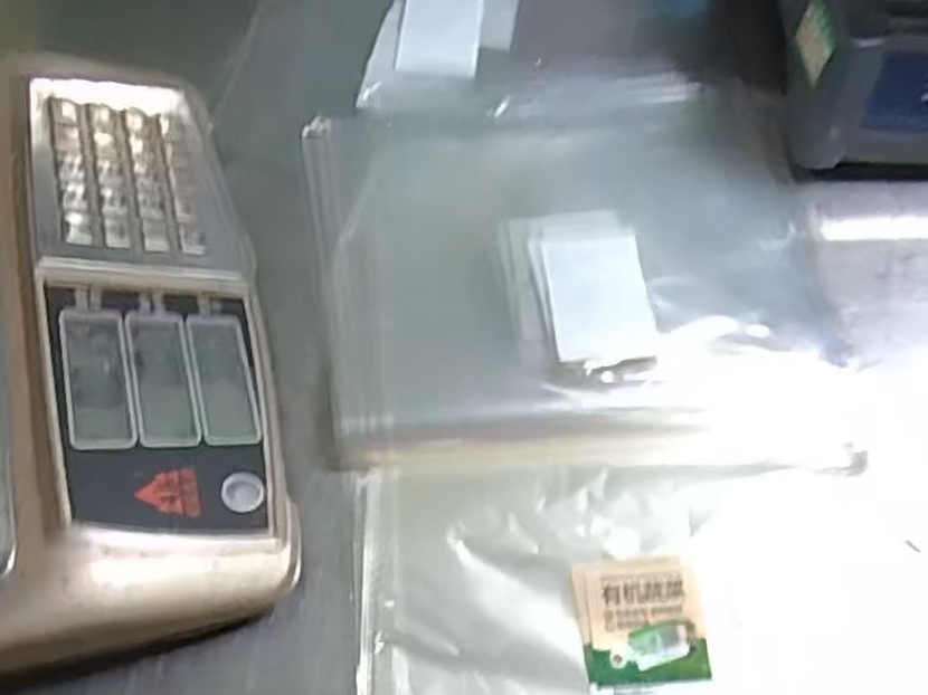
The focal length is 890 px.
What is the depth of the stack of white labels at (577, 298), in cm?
51.2
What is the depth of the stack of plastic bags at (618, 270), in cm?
52.3
